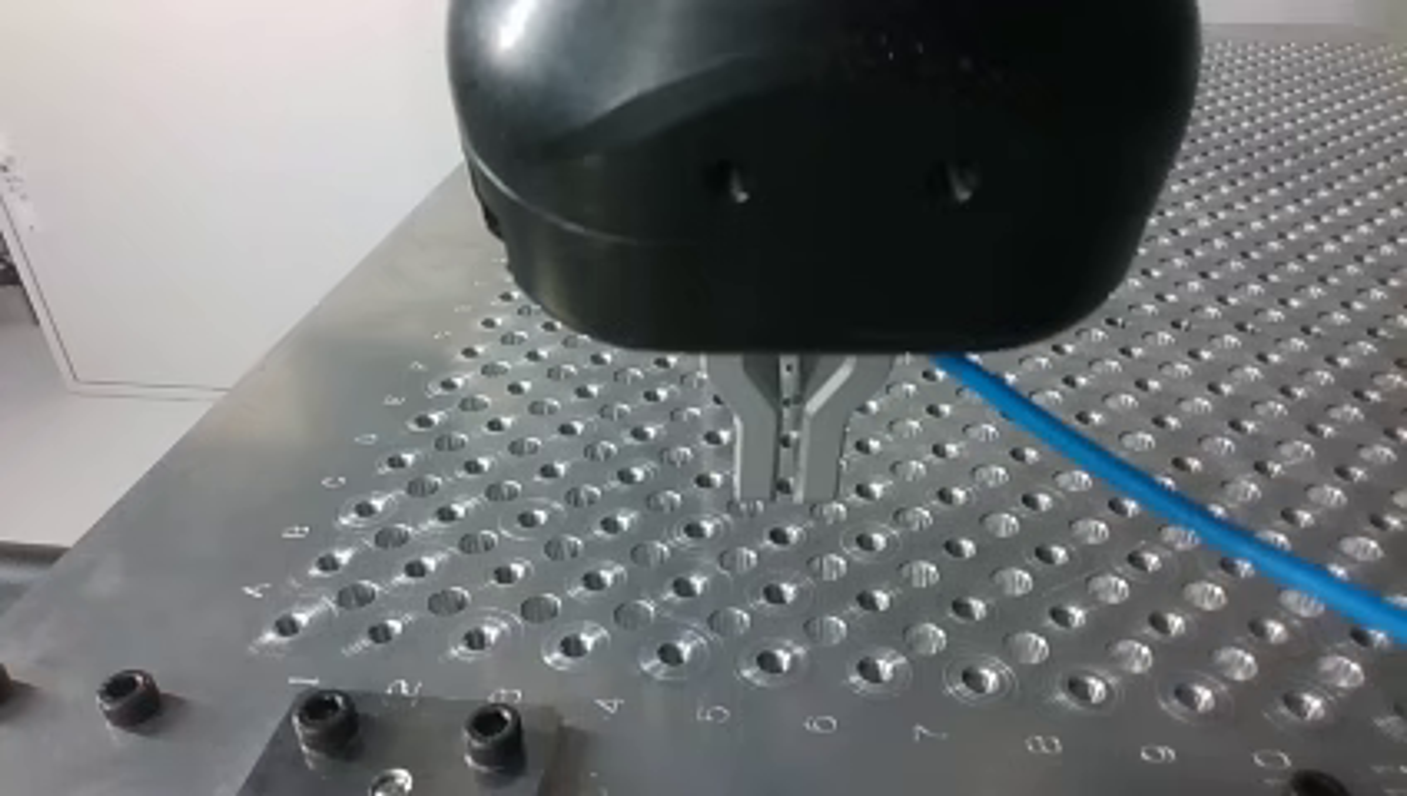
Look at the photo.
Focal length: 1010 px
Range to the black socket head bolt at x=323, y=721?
It's roughly 176 millimeters from the lens.
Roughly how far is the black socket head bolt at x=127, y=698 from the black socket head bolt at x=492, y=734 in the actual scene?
Approximately 69 millimeters.
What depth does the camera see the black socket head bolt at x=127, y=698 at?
Around 186 millimeters.
